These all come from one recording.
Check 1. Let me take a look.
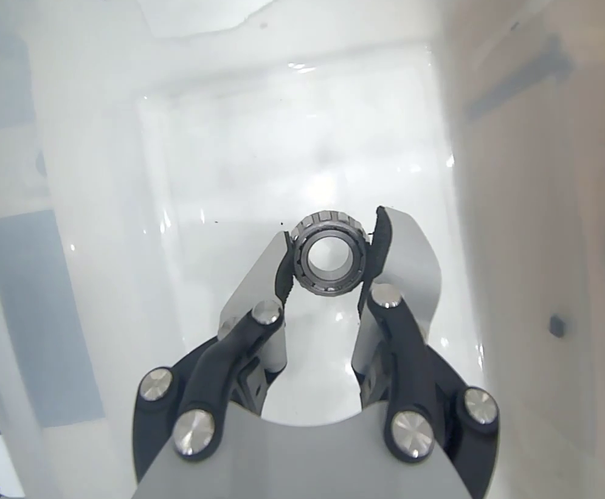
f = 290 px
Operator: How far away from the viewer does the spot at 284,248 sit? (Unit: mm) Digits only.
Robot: 115
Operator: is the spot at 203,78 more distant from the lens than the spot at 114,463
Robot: no
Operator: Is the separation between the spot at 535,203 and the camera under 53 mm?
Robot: no
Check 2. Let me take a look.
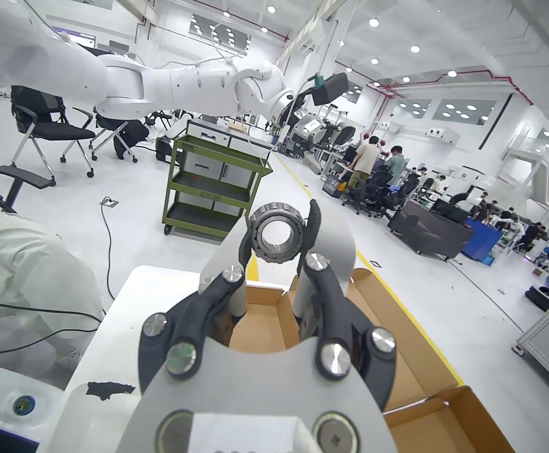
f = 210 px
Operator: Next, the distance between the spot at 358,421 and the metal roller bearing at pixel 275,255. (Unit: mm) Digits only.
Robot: 88
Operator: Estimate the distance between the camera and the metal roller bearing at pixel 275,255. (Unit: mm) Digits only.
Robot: 127
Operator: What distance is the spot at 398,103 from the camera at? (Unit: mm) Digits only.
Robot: 5846
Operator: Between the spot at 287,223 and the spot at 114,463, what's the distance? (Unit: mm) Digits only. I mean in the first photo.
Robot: 178
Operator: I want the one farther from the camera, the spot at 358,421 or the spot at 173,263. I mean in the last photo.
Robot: spot at 173,263
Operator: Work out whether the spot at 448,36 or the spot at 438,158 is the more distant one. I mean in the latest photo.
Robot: spot at 438,158
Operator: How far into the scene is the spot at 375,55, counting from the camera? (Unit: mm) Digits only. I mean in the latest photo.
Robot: 4913
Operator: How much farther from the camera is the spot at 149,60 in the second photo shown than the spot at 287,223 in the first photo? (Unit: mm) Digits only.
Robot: 5183
